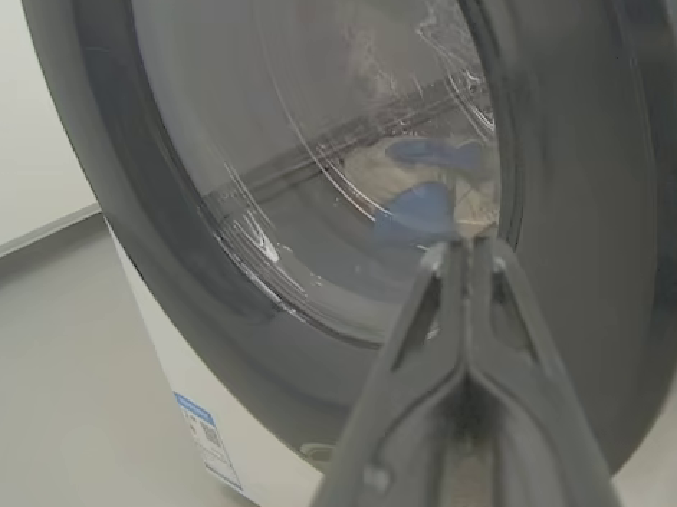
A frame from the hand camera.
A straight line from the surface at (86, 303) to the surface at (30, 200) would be 0.23m long.
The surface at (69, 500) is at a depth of 0.88m.
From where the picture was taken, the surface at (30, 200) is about 1.35m away.
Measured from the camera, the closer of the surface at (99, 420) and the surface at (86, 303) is the surface at (99, 420).
